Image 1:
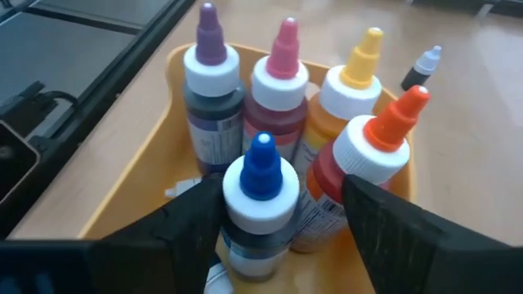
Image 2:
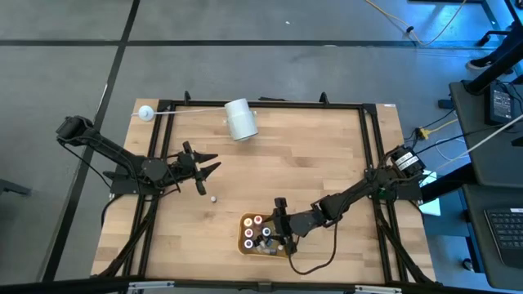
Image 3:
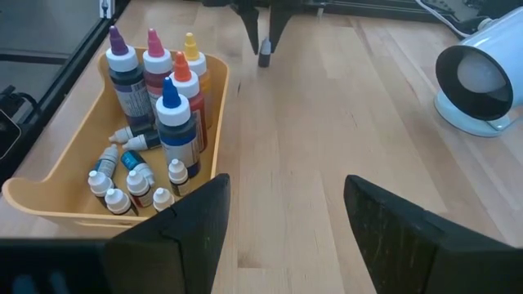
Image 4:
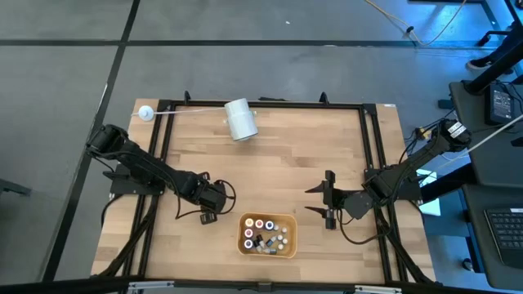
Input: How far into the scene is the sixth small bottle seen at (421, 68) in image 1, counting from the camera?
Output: 254 millimeters
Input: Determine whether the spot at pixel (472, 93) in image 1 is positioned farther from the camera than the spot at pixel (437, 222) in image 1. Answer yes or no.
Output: yes
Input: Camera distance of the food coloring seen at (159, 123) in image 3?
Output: 226 millimeters
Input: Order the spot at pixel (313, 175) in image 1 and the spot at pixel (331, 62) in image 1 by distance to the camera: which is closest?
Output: the spot at pixel (313, 175) in image 1
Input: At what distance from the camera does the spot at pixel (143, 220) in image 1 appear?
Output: 68 millimeters
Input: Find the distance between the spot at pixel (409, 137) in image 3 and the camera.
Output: 361 millimeters
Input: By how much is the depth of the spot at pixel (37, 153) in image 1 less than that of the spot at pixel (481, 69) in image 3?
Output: 152 millimeters
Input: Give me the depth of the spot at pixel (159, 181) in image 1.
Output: 167 millimeters
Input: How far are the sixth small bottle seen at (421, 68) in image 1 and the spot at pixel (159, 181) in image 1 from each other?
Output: 254 millimeters
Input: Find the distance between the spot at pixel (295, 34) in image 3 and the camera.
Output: 512 millimeters
